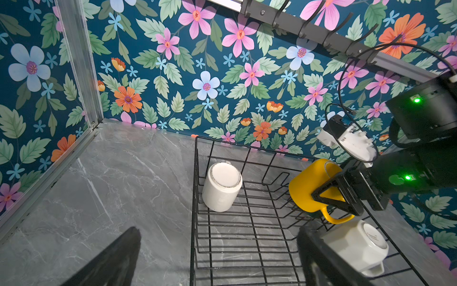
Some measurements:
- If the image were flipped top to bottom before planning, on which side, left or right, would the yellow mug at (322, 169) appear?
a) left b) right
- b) right
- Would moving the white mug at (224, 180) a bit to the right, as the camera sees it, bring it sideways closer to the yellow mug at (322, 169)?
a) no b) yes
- b) yes
